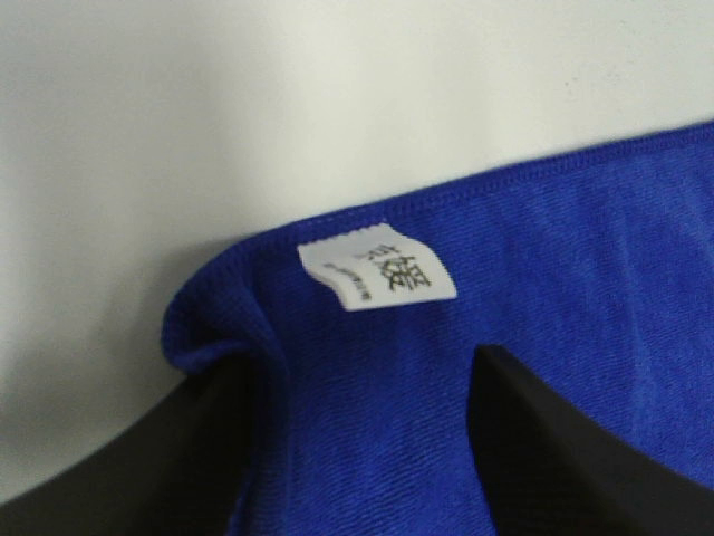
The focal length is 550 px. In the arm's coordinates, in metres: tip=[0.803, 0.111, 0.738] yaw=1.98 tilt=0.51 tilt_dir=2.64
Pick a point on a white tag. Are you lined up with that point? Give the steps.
White tag: at (376, 275)
Spot straight below the gripper: (330, 371)
Offset right in the picture ≈ -0.001 m
Offset up in the picture ≈ 0.025 m
Picture right, in the arm's axes = (cos(yaw), sin(yaw)) = (cos(1.98), sin(1.98)) = (-0.398, 0.917)
Picture up, in the arm's axes = (-sin(yaw), cos(yaw)) = (-0.917, -0.398)
Move = offset right · picture right + offset up · picture up = -0.001 · (-0.398, 0.917) + 0.025 · (-0.917, -0.398) = (-0.023, -0.011) m
Target = tip + move = (0.803, 0.111) + (-0.023, -0.011) = (0.780, 0.100) m
Length of the move = √((-0.023)² + (-0.011)²) = 0.025 m
Lined up (within 0.02 m)? 0.025 ≥ 0.02, so no
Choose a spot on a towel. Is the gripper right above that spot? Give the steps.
Towel: at (536, 268)
Spot straight below the gripper: (330, 371)
Offset right in the picture ≈ 0.065 m
Offset up in the picture ≈ 0.023 m
Picture right, in the arm's axes = (cos(yaw), sin(yaw)) = (cos(1.98), sin(1.98)) = (-0.398, 0.917)
Picture up, in the arm's axes = (-sin(yaw), cos(yaw)) = (-0.917, -0.398)
Move = offset right · picture right + offset up · picture up = 0.065 · (-0.398, 0.917) + 0.023 · (-0.917, -0.398) = (-0.047, 0.050) m
Target = tip + move = (0.803, 0.111) + (-0.047, 0.050) = (0.756, 0.161) m
Length of the move = √((-0.047)² + 0.050²) = 0.069 m
Lined up (within 0.02 m)? 0.069 ≥ 0.02, so no
